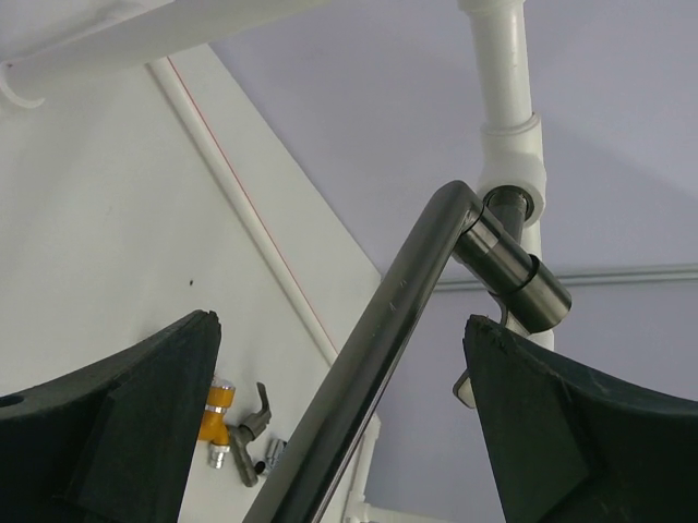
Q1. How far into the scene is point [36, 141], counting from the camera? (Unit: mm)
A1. 368 mm

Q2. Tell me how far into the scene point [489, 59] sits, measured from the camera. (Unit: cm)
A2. 20.7 cm

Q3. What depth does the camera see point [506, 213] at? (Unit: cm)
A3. 22.3 cm

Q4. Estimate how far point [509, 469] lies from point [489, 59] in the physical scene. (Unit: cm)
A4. 18.4 cm

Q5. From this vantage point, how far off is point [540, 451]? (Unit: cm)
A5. 9.0 cm

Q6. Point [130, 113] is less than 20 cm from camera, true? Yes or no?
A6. No

